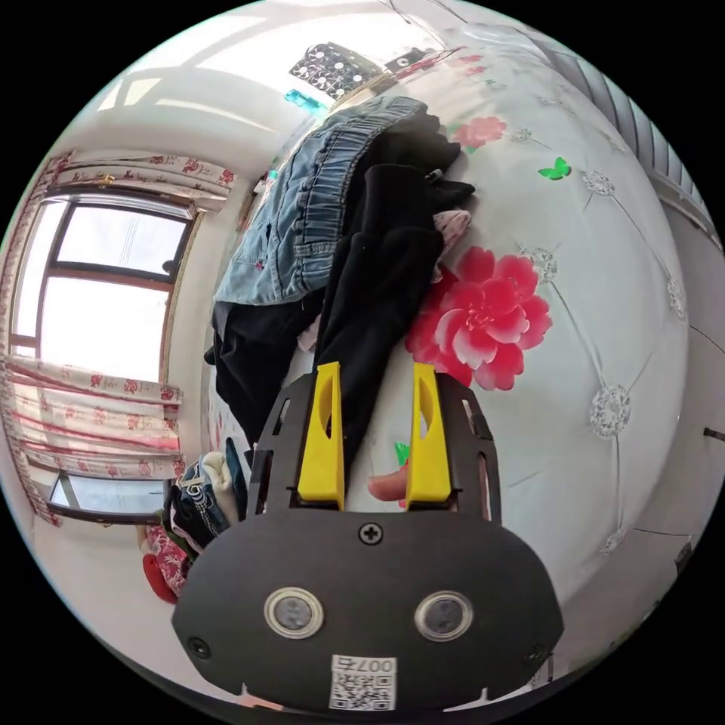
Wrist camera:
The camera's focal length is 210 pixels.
### Checking: how far is point (314, 545) from my camera right now? Measure in mm. Digits only.
41

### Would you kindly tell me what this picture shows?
It shows a gripper with yellow jaws in front of a pile of denim and dark clothing on a flower-patterned surface in a bright room.

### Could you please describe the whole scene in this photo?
A black gripper with two yellow jaws reaches over a pale surface printed with red flowers and green butterflies, where a pile of clothes including a blue denim garment and black fabric lies. To the left is a bright window with floral curtains, with more clothing heaped below it. The view is a round, wide-angle image with black corners.

### depth of point (465, 189)
Measure in mm. Digits only.
218

### What is the depth value of the denim garment at (302, 219)? Measure in mm. Digits only.
311

### Q: distance between the denim garment at (302, 219) and point (356, 352)? Measure in mm. Digits only.
257

